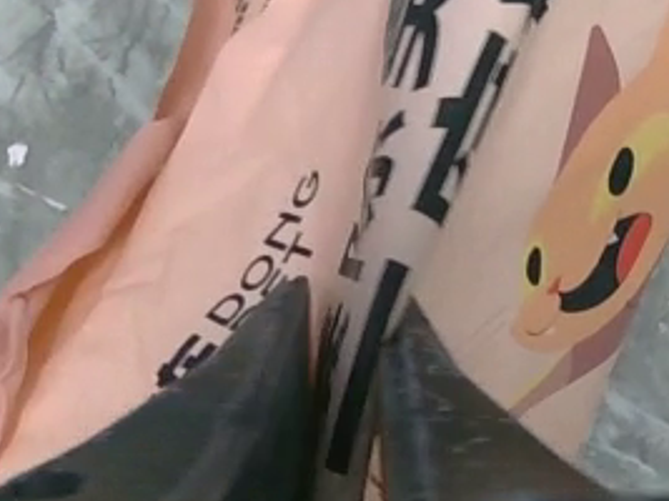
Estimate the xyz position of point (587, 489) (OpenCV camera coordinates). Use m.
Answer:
(0.020, 0.019, 0.078)

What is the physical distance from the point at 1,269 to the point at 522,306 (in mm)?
175

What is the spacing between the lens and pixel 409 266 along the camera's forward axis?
0.411 feet

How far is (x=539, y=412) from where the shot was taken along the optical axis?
18.7 centimetres

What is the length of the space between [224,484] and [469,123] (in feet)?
0.22

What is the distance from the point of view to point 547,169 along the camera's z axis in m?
0.16

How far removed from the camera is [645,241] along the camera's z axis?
19.0 centimetres

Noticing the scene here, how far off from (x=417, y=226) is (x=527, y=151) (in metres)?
0.04

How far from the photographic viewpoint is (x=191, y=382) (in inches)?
4.17

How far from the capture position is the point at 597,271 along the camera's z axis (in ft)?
0.60

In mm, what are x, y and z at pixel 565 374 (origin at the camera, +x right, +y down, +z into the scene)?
(45, 24, 188)

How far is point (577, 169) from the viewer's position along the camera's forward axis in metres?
0.17

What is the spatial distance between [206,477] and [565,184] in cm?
10.2

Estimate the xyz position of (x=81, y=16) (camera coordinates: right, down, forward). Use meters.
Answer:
(-0.077, -0.072, 0.301)

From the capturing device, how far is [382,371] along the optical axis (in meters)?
0.12

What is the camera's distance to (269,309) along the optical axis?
13.3 centimetres

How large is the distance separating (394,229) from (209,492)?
2.19 inches
